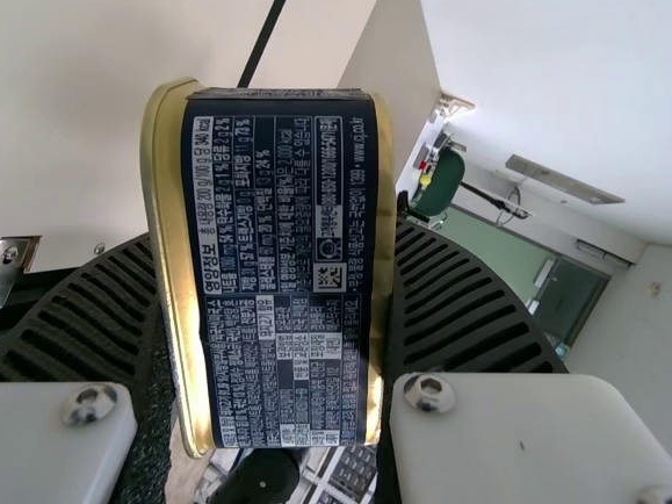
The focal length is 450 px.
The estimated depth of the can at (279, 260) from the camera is 3.7 inches.
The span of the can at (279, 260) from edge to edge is 1.9 inches.
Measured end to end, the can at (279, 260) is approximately 3.3 inches.
